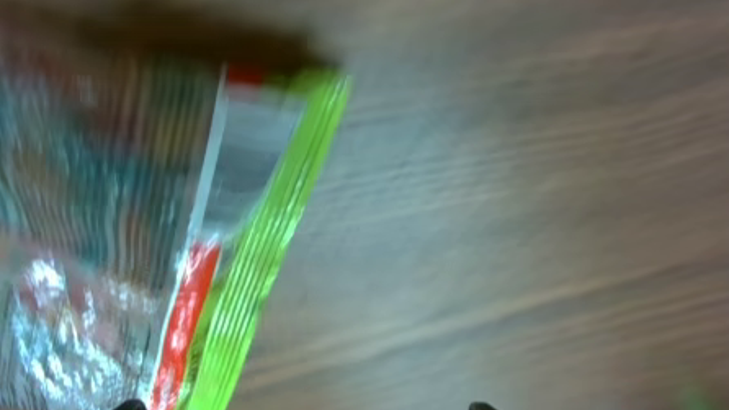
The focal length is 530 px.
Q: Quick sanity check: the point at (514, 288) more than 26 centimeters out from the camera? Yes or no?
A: no
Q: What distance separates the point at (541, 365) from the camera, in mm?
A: Looks like 240 millimeters.
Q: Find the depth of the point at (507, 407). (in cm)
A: Estimated at 25.9 centimeters.
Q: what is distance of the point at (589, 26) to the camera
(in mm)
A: The point at (589, 26) sits about 148 millimeters away.
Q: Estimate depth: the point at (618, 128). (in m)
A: Approximately 0.169 meters.
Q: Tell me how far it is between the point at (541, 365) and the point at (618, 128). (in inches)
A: I'd say 4.6 inches.
